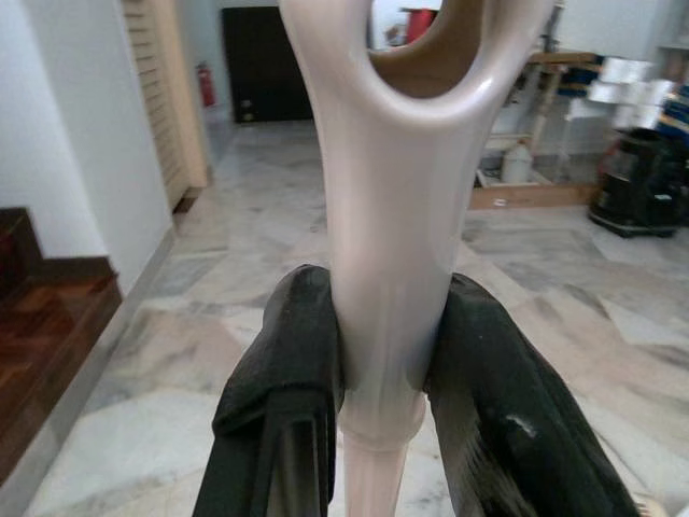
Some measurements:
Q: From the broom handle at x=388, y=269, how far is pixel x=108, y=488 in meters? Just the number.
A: 1.136
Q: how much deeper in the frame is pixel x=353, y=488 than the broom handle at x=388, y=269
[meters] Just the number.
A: 0.063
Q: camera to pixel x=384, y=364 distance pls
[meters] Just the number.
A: 0.083
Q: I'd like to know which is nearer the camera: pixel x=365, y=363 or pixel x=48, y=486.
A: pixel x=365, y=363
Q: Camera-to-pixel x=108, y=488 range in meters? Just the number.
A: 0.946
